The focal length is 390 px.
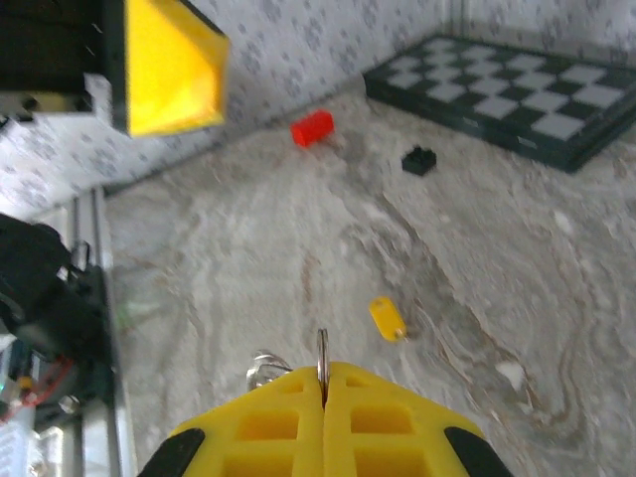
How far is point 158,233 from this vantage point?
0.518m

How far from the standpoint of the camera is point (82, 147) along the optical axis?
23.57 inches

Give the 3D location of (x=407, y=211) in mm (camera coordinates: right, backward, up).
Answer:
(102, -446, 32)

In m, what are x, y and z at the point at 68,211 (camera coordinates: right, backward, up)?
(-0.397, -0.608, 0.044)

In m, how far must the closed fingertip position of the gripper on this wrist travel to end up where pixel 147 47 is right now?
0.132

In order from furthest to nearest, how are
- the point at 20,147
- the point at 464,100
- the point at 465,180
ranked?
the point at 20,147, the point at 464,100, the point at 465,180

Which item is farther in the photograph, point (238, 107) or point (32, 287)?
point (238, 107)

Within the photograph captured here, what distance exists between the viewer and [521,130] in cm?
44.9

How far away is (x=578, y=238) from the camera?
1.209 feet

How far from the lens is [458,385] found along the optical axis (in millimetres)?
299

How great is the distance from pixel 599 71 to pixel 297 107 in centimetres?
46.6

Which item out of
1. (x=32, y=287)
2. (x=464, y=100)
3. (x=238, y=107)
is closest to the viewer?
(x=32, y=287)

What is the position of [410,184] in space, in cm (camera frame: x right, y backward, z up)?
(11.3, -47.7, 6.7)

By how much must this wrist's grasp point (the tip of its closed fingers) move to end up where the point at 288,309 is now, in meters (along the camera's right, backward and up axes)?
(-0.031, -0.291, -0.034)

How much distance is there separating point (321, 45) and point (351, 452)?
725 millimetres

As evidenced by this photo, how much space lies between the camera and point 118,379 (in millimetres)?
369

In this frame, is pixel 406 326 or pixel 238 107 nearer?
pixel 406 326

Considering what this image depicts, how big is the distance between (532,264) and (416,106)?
307 mm

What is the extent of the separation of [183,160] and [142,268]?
0.267m

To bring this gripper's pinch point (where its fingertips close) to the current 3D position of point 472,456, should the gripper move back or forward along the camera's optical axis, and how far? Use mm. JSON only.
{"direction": "back", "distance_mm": 37}

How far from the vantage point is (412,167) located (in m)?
0.483

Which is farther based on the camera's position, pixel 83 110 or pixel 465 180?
pixel 465 180

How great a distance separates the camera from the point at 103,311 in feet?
1.410

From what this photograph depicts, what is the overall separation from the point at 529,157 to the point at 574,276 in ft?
0.589

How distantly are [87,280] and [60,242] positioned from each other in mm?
120

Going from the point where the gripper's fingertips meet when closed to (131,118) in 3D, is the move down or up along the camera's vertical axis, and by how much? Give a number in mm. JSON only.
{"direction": "up", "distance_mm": 85}

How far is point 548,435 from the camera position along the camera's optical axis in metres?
0.263
